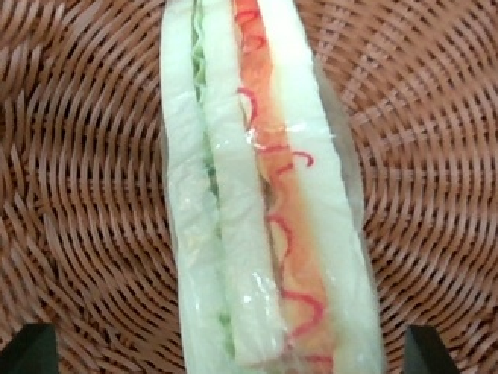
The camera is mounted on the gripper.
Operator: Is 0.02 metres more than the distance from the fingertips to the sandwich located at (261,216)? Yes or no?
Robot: no
